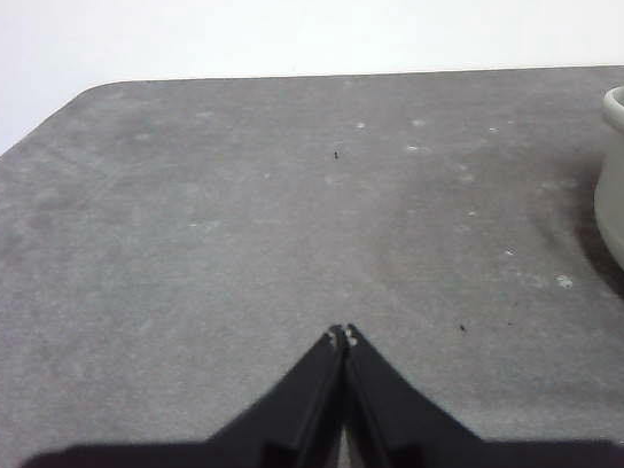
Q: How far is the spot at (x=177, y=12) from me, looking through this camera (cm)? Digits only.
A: 70
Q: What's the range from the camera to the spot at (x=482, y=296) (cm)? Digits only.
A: 33
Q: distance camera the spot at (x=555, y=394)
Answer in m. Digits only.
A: 0.26
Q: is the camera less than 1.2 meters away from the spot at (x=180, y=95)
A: yes
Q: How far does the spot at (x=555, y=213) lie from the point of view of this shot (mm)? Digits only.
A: 414
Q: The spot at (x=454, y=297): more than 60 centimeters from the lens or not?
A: no
